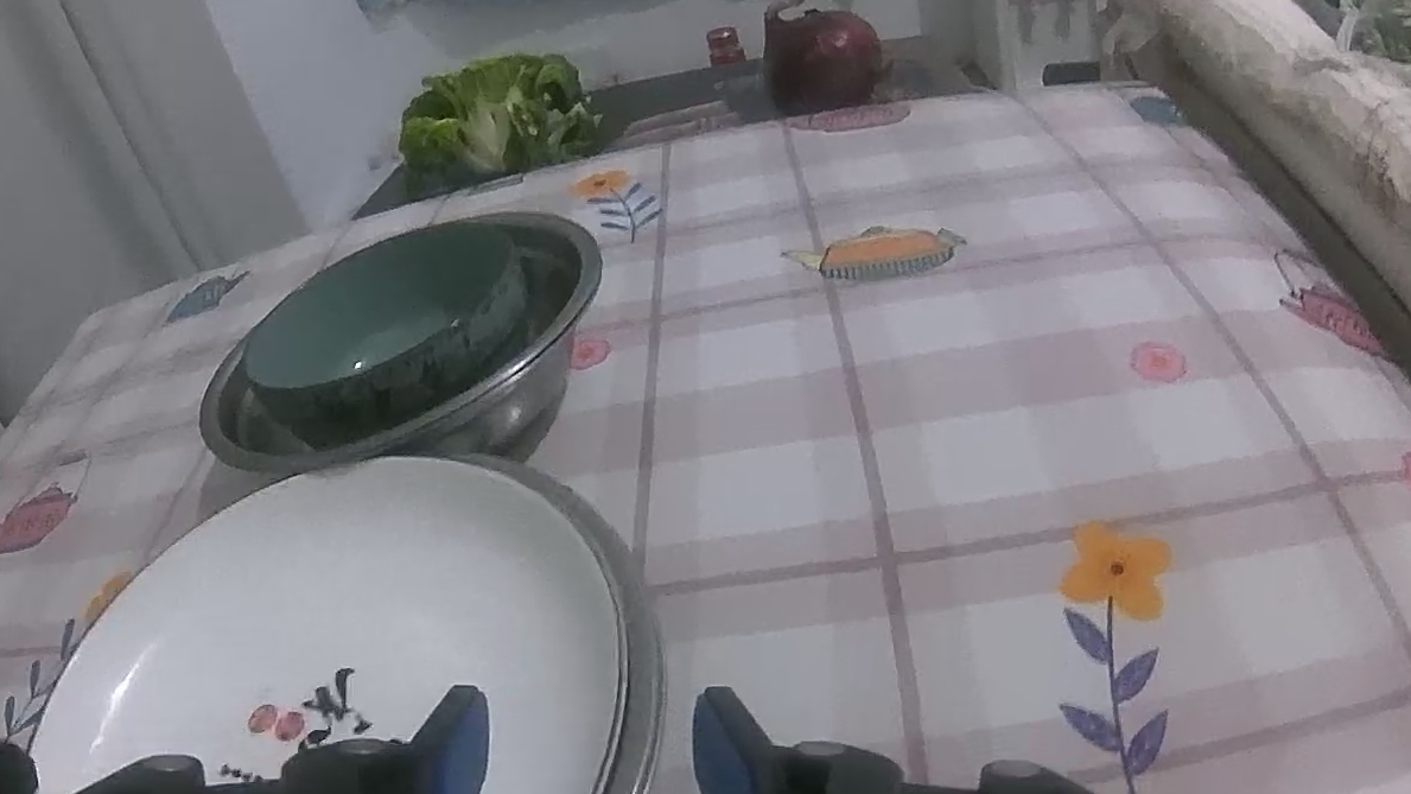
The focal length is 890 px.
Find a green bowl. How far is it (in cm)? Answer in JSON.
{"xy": [411, 303], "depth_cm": 38.1}
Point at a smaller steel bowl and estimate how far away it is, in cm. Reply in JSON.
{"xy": [503, 415], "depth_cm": 30.3}
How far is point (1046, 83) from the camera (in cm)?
74.3
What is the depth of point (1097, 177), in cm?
36.3
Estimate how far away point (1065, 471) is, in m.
0.243
